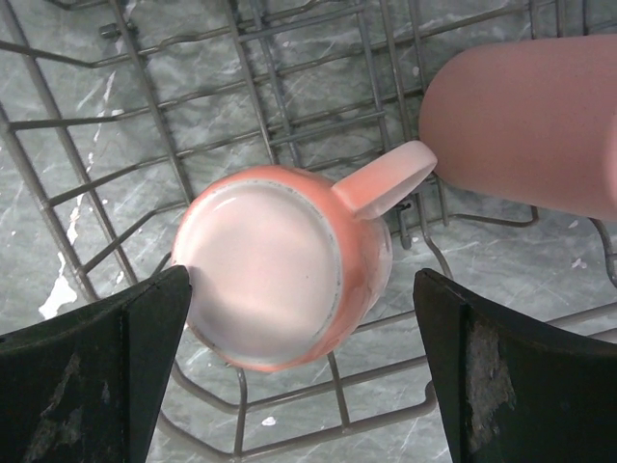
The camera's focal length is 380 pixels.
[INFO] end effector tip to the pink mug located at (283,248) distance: 0.9 in
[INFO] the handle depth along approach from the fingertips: 0.8 in
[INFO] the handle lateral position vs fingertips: right: 1.0 in
